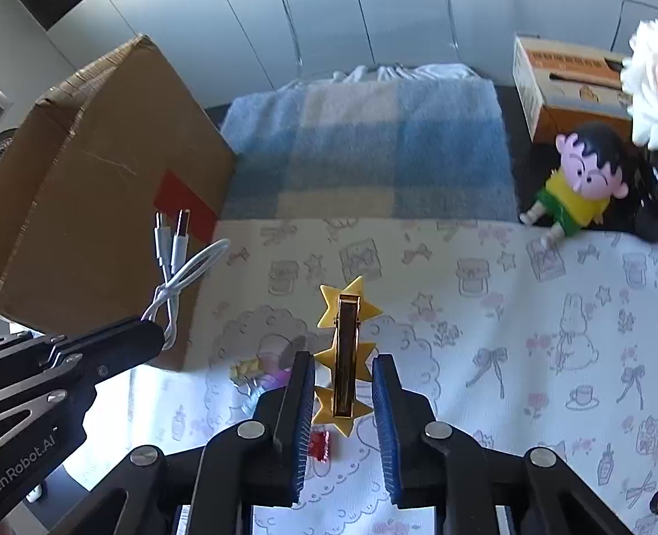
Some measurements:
[request] How far is the gold star hair clip @ (347, 359) located from the red scrap @ (321, 447)?
(a) 20.4 cm (b) 39.1 cm (c) 10.6 cm (d) 5.5 cm
[reply] a
[request] If you stretched a string from pixel (273, 76) straight to pixel (504, 260), how long would it be?
(a) 126.7 cm (b) 254.5 cm (c) 179.6 cm (d) 89.4 cm
[reply] a
[request] How far into the scene is pixel (273, 76), counting from the camera?
(a) 12.6 cm (b) 123.9 cm (c) 27.0 cm (d) 57.8 cm
[reply] b
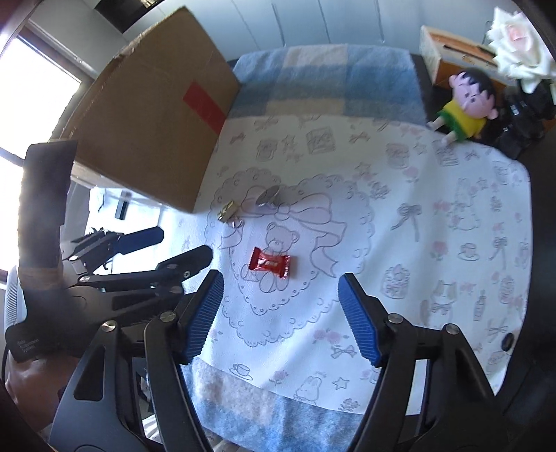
[request] How far is the big cardboard box @ (156, 115) located from the red candy wrapper @ (271, 263)?
(a) 37.3 cm (b) 15.3 cm (c) 23.9 cm (d) 9.8 cm
[reply] c
[request] If you stretched a string from pixel (364, 273) straight to pixel (402, 161), how long would it be?
(a) 8.7 cm (b) 15.1 cm
[reply] b
[request] How far into the scene is the red candy wrapper @ (271, 263), counting from the camera?
(a) 8.1 cm (b) 24.7 cm (c) 14.2 cm
[reply] b
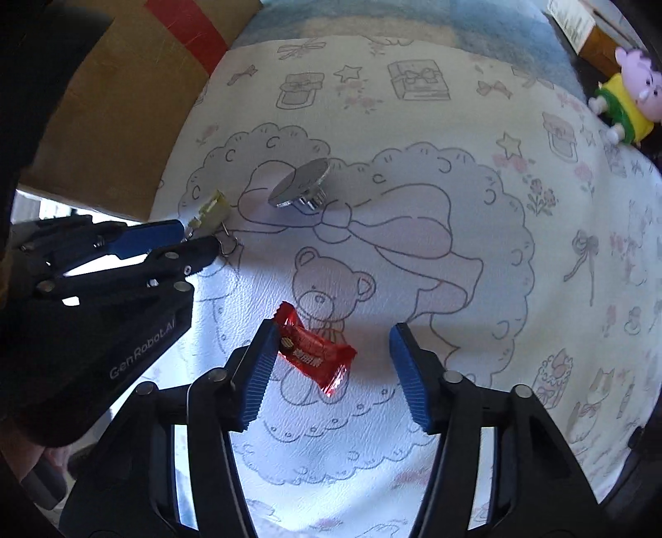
[request] How far is the red candy @ (312, 351) located from pixel (488, 260)?
(a) 10.0 cm (b) 16.1 cm (c) 26.0 cm (d) 42.0 cm
[reply] a
[request] If you stretched a string from pixel (420, 126) straight to pixel (151, 385), how long would it be?
(a) 12.1 cm (b) 5.5 cm (c) 8.2 cm (d) 17.9 cm
[reply] d
[request] How far into the scene is pixel (151, 385), counting from the camera?
(a) 6.4 cm (b) 3.0 cm (c) 13.5 cm
[reply] a
